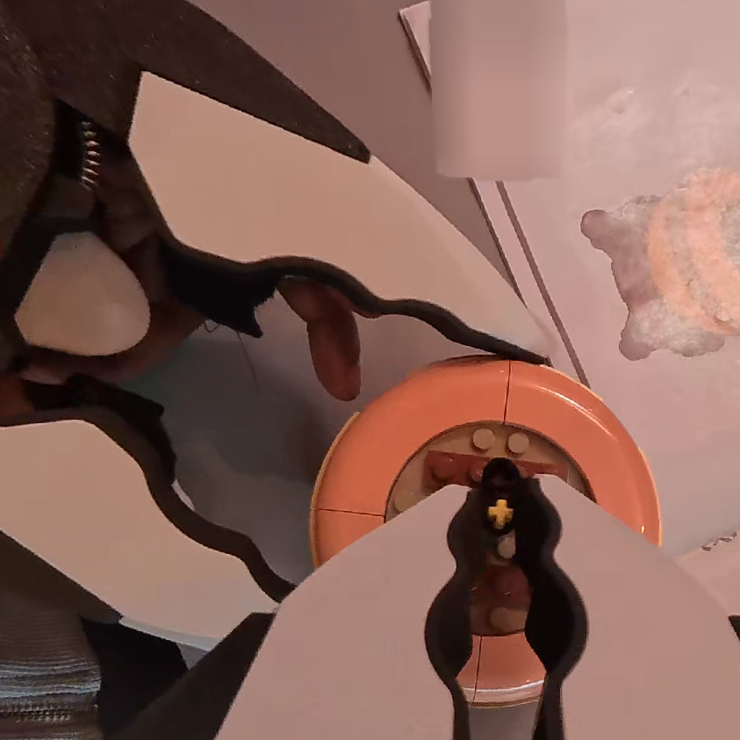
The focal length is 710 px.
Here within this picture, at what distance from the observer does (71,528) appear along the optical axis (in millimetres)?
146

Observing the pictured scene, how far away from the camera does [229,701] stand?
0.08m

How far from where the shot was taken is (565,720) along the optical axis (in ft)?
0.22

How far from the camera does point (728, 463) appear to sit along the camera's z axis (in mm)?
217

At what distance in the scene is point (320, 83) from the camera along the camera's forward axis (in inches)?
10.36

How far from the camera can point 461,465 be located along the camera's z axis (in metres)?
0.16

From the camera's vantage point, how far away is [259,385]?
24.0cm
